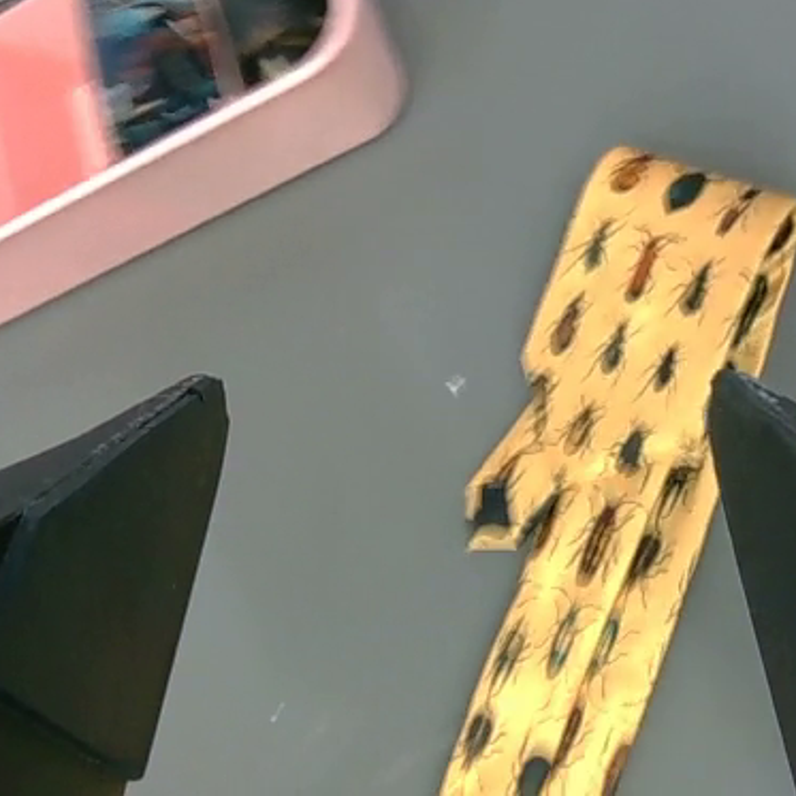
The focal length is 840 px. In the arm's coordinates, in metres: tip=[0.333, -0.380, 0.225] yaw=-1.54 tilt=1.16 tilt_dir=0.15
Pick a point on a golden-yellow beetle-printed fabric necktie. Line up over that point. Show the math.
Golden-yellow beetle-printed fabric necktie: pixel (673, 267)
Where the gripper would land: (590, 458)
Offset right in the picture ≈ 0.035 m
Offset up in the picture ≈ 0.063 m
Picture right, in the arm's axes = (cos(yaw), sin(yaw)) = (cos(-1.54), sin(-1.54)) = (0.031, -1.000)
Picture up, in the arm's axes = (-sin(yaw), cos(yaw)) = (1.000, 0.031)
Move = offset right × picture right + offset up × picture up = 0.035 × (0.031, -1.000) + 0.063 × (1.000, 0.031) = (0.064, -0.033) m
Target = tip + move = (0.333, -0.380) + (0.064, -0.033) = (0.397, -0.413) m
Distance to move = √(0.064² + (-0.033)²) = 0.072 m
Lined up before the move (within 0.02 m)? 0.072 ≥ 0.02, so no
